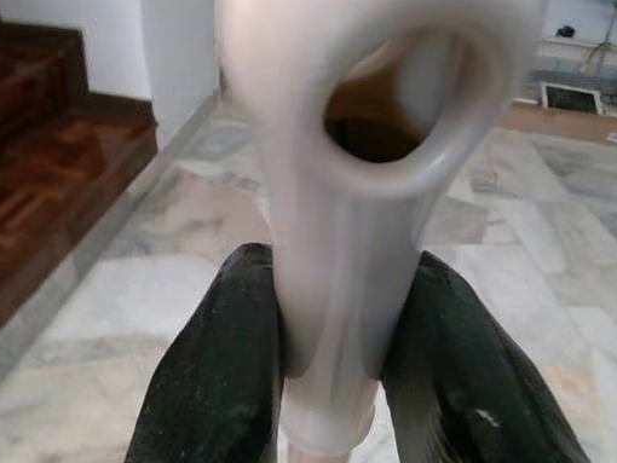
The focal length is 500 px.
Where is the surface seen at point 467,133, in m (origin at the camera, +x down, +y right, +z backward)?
(-0.012, 0.019, -0.061)

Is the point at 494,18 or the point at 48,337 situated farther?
the point at 48,337

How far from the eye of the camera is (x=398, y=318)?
0.080 meters

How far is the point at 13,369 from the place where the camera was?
907 mm

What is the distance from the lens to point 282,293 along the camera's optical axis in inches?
2.95

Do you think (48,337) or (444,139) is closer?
(444,139)

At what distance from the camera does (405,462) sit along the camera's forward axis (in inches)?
3.04

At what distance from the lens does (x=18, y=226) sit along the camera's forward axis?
95.9 centimetres

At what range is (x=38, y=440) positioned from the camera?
820 mm

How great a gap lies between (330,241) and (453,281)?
0.030m

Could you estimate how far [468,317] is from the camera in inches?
2.91

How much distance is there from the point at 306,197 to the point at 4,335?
1.002 meters

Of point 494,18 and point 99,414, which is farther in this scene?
point 99,414

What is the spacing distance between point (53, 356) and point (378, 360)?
101.8 cm

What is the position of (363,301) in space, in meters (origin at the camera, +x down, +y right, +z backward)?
(0.010, 0.008, -0.069)

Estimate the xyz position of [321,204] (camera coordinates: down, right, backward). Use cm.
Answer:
(-0.3, 0.2, -5.9)

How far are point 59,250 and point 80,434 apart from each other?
1.226ft

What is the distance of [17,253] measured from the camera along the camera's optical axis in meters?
0.906

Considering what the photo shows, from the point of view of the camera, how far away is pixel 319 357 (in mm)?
79

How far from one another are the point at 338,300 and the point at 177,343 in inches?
1.54

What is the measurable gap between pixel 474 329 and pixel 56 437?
3.098ft
